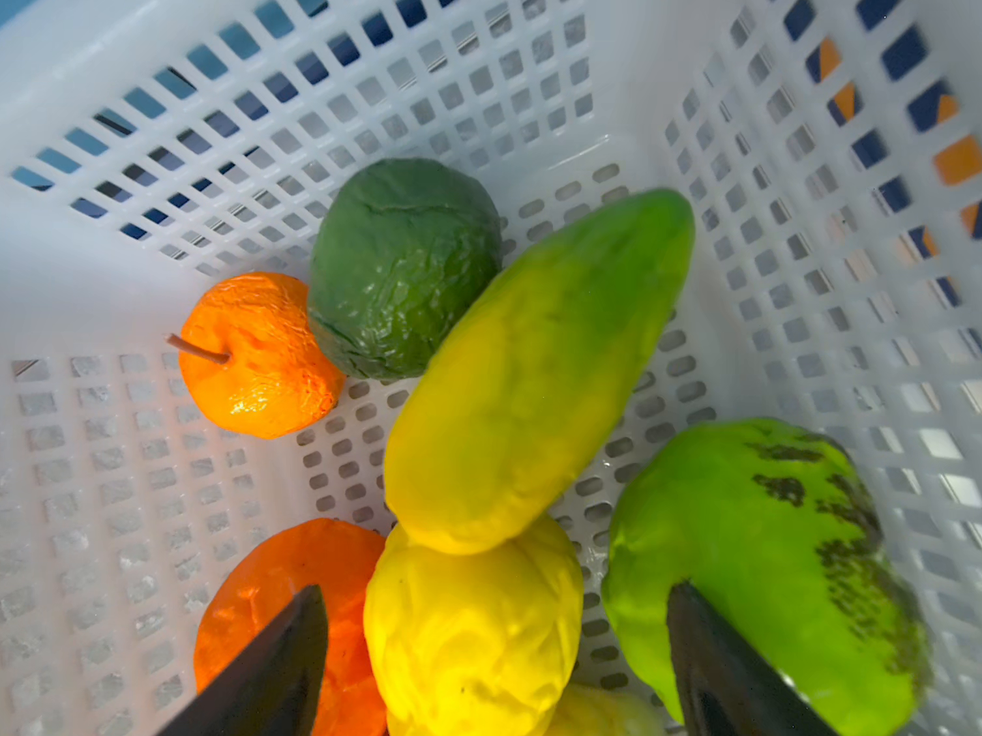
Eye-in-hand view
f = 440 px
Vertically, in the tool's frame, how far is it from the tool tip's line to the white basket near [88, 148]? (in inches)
3.2in up
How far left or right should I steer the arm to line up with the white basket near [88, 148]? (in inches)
4.4in left
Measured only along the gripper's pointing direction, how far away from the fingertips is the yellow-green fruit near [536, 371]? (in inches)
0.9in
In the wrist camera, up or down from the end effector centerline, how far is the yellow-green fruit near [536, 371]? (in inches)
1.6in up
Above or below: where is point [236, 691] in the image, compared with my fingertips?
below
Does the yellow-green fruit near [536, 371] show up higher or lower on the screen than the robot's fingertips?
higher
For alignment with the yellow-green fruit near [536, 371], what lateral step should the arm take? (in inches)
0.4in right
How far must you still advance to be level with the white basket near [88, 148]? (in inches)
2.9in
